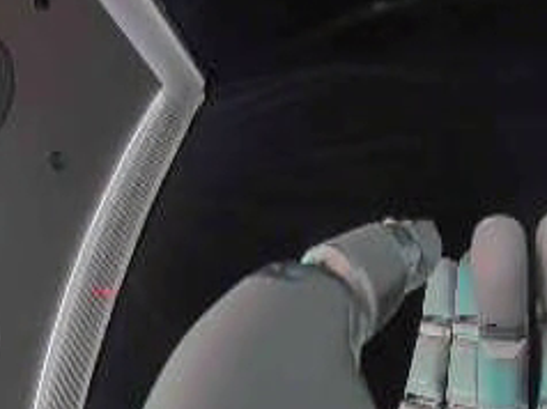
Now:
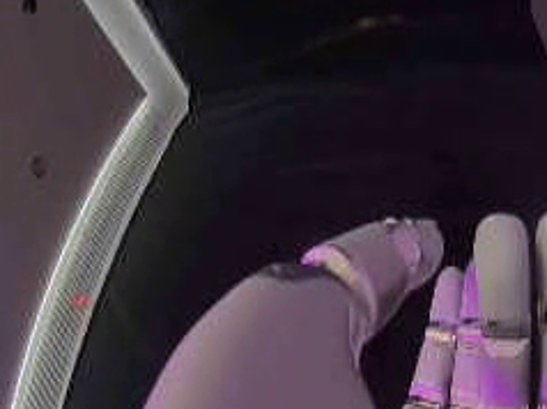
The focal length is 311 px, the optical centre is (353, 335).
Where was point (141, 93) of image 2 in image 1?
[156, 84]
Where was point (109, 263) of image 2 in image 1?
[129, 254]
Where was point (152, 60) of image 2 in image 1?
[167, 51]
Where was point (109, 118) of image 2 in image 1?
[124, 111]
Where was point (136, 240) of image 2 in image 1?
[156, 230]
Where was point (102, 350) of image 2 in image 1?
[124, 339]
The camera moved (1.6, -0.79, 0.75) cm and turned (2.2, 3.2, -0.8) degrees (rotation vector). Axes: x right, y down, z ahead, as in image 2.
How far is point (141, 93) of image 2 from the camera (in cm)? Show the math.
Match in image 1: (156, 84)
Lens distortion: too large to triangulate
Depth ~ 121.5 cm
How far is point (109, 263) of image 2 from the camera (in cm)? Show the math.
Match in image 1: (129, 254)
Lens distortion: too large to triangulate
Depth ~ 117.3 cm
